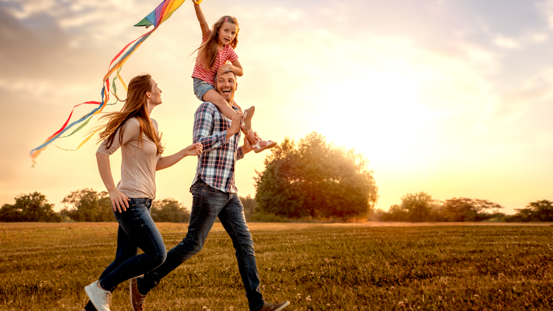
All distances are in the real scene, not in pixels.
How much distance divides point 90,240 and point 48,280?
7.43 m

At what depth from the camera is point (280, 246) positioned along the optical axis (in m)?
9.44

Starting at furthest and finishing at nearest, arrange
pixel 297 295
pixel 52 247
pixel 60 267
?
pixel 52 247 > pixel 60 267 > pixel 297 295

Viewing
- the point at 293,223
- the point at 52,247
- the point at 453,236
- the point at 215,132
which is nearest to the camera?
the point at 215,132

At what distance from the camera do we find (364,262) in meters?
6.98

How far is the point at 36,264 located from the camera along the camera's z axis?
297 inches

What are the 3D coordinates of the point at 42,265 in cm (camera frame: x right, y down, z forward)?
(-485, 228, 743)

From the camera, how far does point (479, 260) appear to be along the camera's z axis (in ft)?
24.7

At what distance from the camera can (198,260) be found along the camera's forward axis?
732 centimetres

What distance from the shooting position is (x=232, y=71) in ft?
13.9

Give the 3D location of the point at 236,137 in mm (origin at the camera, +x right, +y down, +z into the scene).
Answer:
(-449, -204, 4008)

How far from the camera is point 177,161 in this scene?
364 cm

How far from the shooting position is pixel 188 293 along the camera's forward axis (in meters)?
4.94

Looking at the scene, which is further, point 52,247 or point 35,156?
point 52,247

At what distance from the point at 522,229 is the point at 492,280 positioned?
12927mm

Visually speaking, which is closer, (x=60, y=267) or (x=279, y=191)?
(x=60, y=267)

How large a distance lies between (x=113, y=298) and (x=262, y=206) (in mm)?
30419

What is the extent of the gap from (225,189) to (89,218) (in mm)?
36061

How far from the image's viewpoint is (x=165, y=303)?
14.7 ft

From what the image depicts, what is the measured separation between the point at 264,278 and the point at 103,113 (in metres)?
3.58

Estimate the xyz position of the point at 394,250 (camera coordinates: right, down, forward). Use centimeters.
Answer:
(288, 232, 877)

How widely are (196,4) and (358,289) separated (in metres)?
4.41

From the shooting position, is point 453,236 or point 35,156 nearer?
point 35,156
